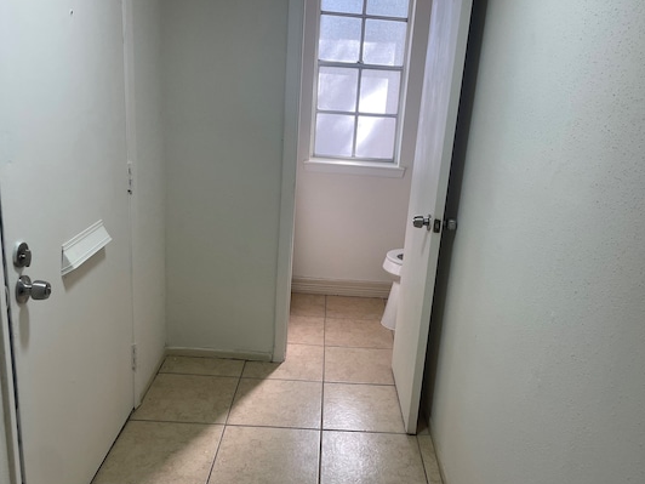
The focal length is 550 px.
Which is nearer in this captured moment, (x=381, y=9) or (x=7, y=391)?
(x=7, y=391)

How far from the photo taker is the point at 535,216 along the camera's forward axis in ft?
4.06

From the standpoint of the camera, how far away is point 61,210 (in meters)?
1.45

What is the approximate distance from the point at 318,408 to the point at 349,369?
0.39m

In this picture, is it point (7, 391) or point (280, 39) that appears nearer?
point (7, 391)

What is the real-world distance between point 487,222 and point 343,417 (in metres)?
1.11

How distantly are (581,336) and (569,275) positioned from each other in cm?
12

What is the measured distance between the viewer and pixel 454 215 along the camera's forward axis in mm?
2034

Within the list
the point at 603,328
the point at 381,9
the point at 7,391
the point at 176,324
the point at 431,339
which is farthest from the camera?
the point at 381,9

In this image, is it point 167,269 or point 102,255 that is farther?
point 167,269

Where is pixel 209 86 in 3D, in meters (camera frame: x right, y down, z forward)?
(-0.48, -0.66, 2.38)

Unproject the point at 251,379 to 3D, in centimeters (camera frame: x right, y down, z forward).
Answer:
(-33, 63, 254)

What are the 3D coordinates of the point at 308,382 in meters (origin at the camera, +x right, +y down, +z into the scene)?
(-0.06, 0.65, 2.53)

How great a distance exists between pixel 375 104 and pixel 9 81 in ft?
8.25

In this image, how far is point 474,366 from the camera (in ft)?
5.34

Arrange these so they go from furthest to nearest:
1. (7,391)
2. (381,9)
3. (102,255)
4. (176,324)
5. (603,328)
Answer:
1. (381,9)
2. (176,324)
3. (102,255)
4. (7,391)
5. (603,328)

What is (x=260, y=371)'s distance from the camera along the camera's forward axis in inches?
103

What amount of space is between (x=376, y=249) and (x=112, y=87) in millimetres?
2151

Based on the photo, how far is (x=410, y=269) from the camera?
2393mm

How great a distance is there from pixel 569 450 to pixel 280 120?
1.79 m

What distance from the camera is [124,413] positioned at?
6.94ft

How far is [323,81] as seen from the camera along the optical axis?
338 cm

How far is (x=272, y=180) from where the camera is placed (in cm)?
248
